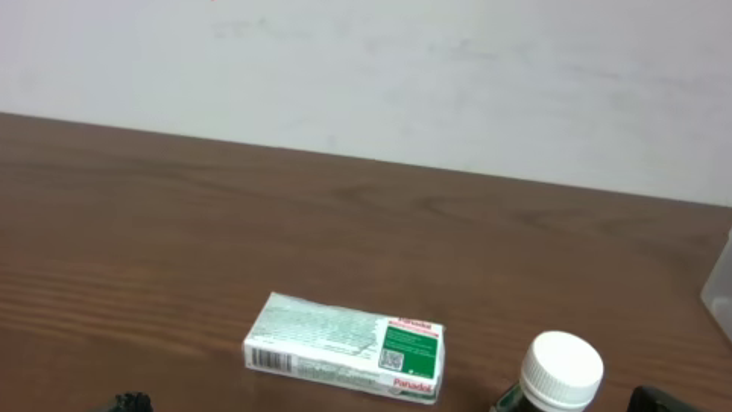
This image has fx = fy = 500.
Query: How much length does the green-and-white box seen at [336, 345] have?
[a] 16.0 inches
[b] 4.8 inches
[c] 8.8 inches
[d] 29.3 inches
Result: [b] 4.8 inches
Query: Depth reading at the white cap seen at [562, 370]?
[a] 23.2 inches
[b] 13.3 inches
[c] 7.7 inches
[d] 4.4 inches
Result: [c] 7.7 inches
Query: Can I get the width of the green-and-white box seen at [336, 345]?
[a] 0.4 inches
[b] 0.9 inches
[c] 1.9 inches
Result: [c] 1.9 inches
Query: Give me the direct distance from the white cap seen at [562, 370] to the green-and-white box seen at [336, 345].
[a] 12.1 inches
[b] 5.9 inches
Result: [b] 5.9 inches
